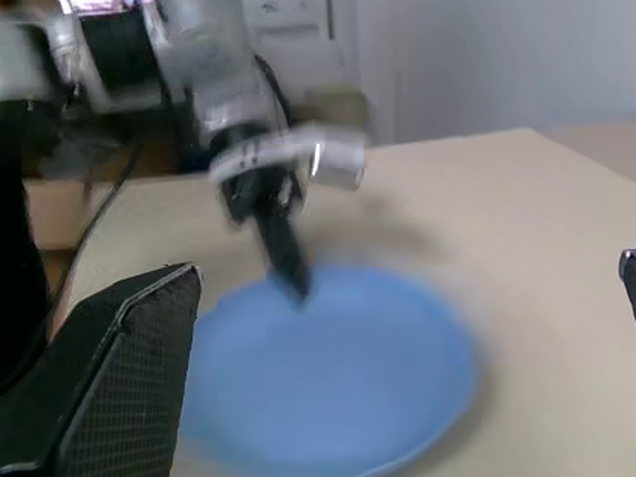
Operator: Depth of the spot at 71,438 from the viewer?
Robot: 2.3 inches.
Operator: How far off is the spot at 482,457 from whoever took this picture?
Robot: 12.2 inches.
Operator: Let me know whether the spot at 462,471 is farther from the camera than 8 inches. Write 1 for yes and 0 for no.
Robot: 1
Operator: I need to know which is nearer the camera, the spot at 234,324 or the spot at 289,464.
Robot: The spot at 289,464.
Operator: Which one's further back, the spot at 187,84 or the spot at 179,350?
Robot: The spot at 187,84.
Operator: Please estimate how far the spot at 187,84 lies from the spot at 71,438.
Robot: 15.6 inches.
